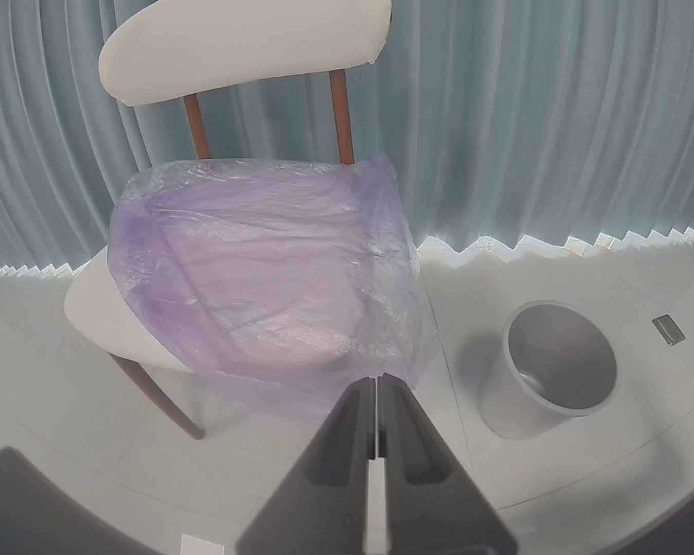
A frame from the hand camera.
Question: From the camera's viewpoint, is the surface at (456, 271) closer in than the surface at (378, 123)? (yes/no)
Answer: No.

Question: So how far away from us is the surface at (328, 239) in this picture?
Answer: About 11.0 inches.

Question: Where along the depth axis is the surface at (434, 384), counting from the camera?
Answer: About 23.7 inches.

